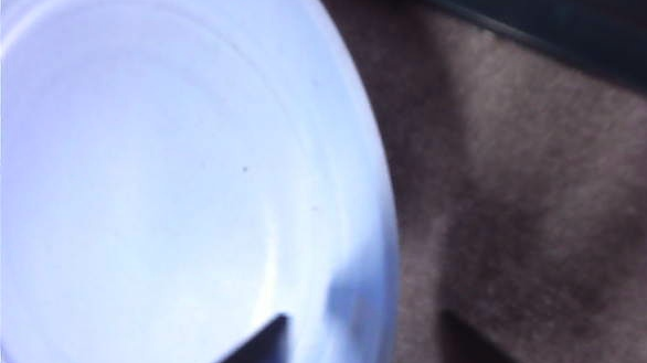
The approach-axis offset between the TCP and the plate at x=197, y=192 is 3.2 cm.
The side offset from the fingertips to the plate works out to 4.9 cm to the left.
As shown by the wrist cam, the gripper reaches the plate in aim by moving up.
